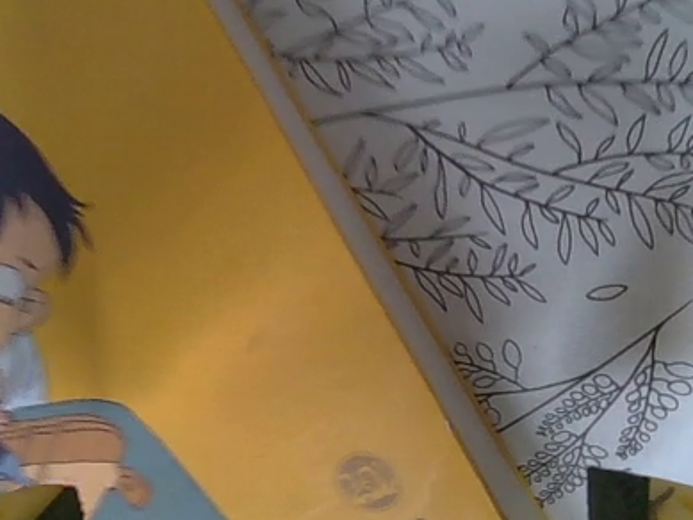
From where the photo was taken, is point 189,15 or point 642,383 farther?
point 642,383

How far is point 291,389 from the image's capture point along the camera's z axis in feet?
0.334

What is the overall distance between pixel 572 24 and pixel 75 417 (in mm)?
94

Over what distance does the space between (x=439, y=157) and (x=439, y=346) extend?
3.0cm

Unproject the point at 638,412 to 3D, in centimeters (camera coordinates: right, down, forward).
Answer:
(4.6, 2.4, 11.1)

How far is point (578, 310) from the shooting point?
107mm

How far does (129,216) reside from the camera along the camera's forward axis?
0.097 m

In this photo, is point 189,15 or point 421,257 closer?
point 189,15

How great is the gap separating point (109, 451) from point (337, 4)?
7.7cm

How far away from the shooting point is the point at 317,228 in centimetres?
9.5

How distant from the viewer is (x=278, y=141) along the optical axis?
92 mm

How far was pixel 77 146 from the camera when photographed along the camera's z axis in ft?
0.311

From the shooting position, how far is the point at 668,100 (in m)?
0.096

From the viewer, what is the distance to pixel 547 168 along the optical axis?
0.101 meters

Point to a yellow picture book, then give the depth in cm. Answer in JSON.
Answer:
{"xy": [79, 285], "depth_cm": 10.2}

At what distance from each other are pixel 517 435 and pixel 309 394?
38mm

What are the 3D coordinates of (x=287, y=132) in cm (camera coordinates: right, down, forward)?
(-0.8, -1.7, 9.4)
